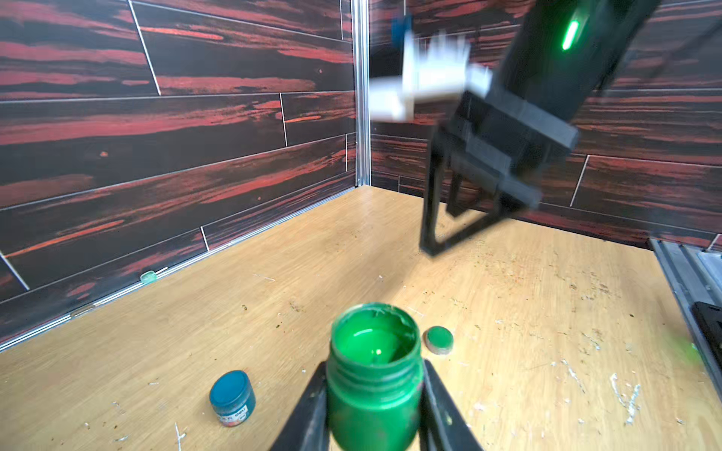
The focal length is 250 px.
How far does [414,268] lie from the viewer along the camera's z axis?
1.447 feet

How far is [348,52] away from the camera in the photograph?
678 millimetres

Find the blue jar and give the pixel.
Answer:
(233, 397)

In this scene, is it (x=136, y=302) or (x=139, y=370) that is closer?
(x=139, y=370)

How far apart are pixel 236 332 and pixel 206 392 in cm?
7.2

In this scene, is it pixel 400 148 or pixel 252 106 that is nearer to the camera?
pixel 252 106

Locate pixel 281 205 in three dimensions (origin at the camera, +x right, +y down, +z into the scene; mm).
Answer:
(-221, -53, 634)

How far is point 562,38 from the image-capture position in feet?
0.42

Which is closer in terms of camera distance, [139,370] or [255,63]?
[139,370]

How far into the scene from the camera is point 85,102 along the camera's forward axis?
0.33 meters

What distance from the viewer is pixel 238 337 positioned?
322 mm

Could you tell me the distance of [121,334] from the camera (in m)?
0.33

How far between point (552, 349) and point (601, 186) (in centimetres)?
41.1

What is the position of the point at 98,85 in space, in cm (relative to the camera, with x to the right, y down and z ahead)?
(-36.0, -17.6, 33.4)

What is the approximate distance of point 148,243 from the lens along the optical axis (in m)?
0.43

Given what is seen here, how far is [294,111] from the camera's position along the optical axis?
58.8 cm

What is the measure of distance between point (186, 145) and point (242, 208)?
0.510 feet

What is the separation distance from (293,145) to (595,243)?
681 millimetres
